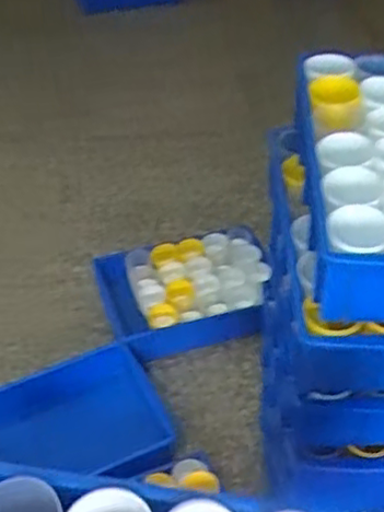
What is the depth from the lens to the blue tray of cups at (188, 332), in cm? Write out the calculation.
Edge pixels: (100, 301), (267, 259)
True size across the view ~ 41.0 cm
Size in the image = sqrt((267 - 100)**2 + (301 - 259)**2) = 172 px
Focal length ~ 720 px
Distance from the camera = focal length * true size / size in the image = 720 * 41.0 / 172 = 171.6 cm
